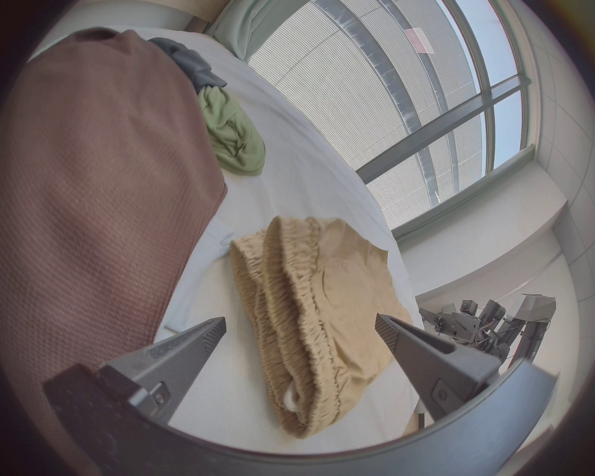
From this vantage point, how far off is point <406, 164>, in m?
1.23
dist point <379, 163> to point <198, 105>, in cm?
152
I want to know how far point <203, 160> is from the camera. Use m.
0.12
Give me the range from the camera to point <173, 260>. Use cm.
7
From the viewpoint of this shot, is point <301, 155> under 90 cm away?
yes
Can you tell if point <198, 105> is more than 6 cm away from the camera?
yes
